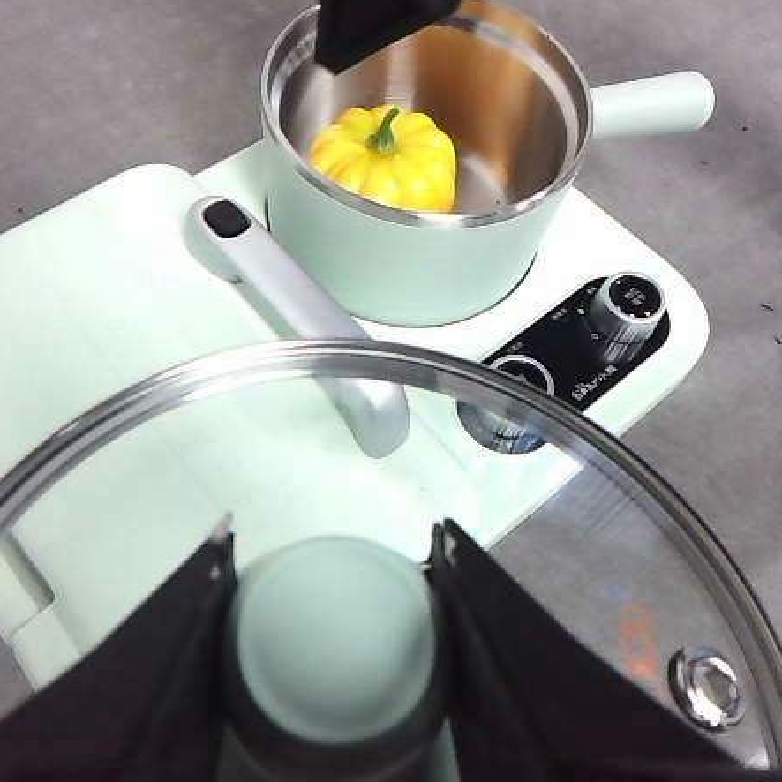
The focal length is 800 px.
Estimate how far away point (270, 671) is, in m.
0.095
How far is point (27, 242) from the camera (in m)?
0.387
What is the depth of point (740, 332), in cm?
49.2
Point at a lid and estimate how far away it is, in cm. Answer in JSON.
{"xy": [237, 436], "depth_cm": 33.9}
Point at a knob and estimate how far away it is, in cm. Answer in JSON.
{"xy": [629, 306], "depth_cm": 40.8}
